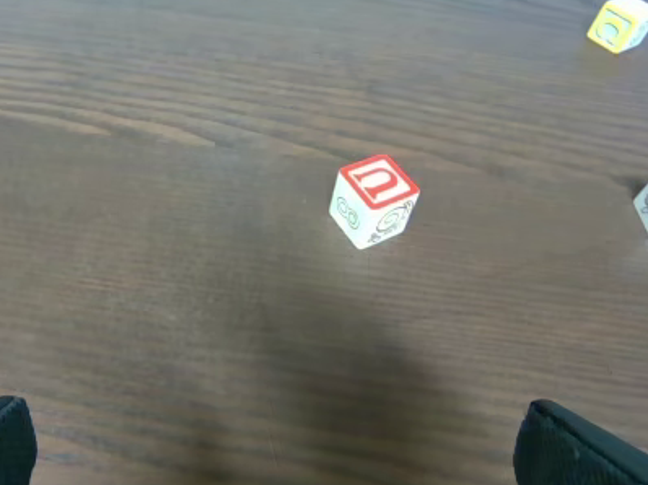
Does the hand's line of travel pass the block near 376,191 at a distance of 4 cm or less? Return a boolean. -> False
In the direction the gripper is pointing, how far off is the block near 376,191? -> Approximately 16.6 cm
